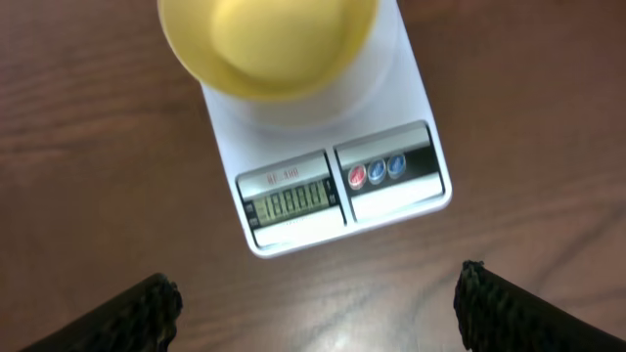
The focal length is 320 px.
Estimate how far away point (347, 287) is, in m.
0.240
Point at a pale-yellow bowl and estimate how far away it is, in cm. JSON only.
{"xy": [186, 14], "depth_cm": 18.5}
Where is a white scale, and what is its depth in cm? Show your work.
Pixel: (334, 179)
Edges: (224, 164), (426, 99)
Size in the image = √((426 − 224)² + (164 − 99)²) = 212 px
Actual size ≈ 15.0 cm
Depth = focal length × actual size ÷ size in the image = 320 × 15.0 ÷ 212 = 22.6 cm
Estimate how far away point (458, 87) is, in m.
0.240
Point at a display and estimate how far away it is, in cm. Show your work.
Pixel: (296, 200)
Edges: (256, 212), (327, 192)
Size in the image = √((327 − 256)² + (212 − 192)²) = 74 px
Actual size ≈ 5.3 cm
Depth = focal length × actual size ÷ size in the image = 320 × 5.3 ÷ 74 = 22.9 cm
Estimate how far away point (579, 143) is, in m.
0.233
